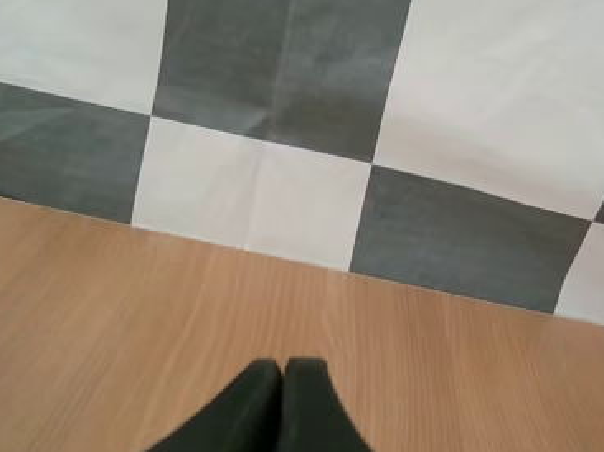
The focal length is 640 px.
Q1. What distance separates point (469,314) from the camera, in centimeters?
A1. 44.3 cm.

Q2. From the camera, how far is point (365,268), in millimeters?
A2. 464 mm.

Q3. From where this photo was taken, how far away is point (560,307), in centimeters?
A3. 45.8 cm.

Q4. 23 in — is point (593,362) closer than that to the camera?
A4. Yep.

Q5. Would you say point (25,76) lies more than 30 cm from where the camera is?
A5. Yep.

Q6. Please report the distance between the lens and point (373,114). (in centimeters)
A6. 42.8 cm.

